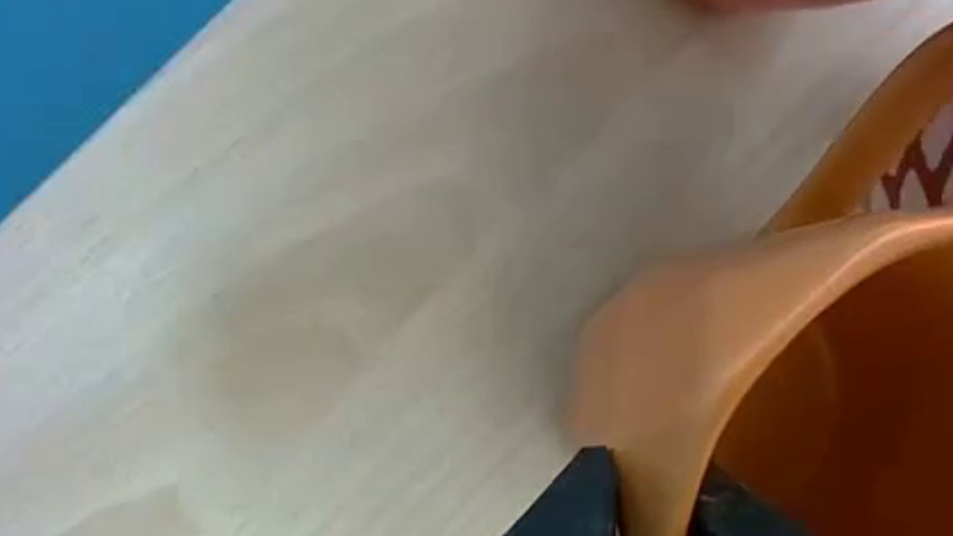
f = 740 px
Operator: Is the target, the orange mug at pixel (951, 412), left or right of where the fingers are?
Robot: right
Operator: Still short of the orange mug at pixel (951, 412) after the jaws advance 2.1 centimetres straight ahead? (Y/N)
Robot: Y
